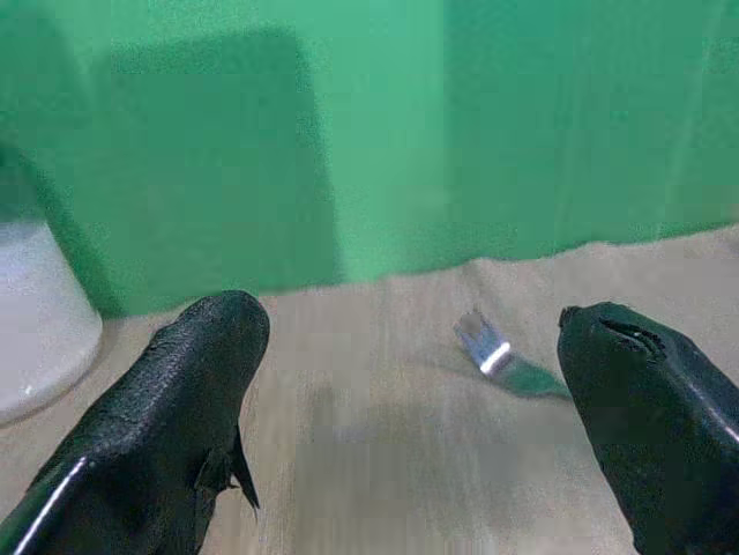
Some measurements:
1. how far away is the spot at (188, 36) from the camera in this shot
The depth is 25.9 centimetres.
2. What's the depth to the spot at (266, 264)?
33.7 centimetres from the camera.
3. Depth estimate for the fork @ (500, 355), please.
Roughly 26.9 centimetres.
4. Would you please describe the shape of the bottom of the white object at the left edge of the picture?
The bottom of the white object is rounded.
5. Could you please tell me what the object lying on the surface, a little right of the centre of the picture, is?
A fork with a green handle
6. Let me know the depth of the spot at (297, 356).
Approximately 29.3 centimetres.
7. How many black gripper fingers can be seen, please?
Two black gripper fingers can be seen.
